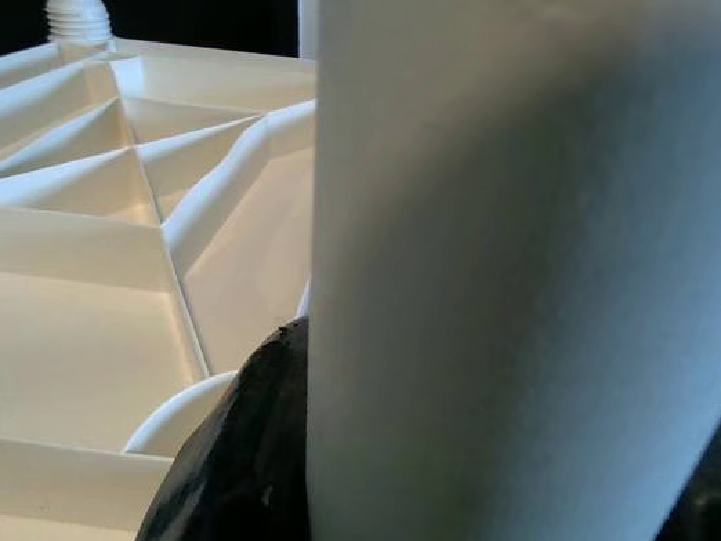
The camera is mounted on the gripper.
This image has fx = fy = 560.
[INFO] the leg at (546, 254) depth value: 46mm
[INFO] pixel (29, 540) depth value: 138mm
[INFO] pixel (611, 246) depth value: 45mm
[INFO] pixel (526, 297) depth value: 48mm
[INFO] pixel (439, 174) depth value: 47mm
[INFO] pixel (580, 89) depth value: 41mm
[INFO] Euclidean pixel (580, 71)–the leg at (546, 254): 15mm
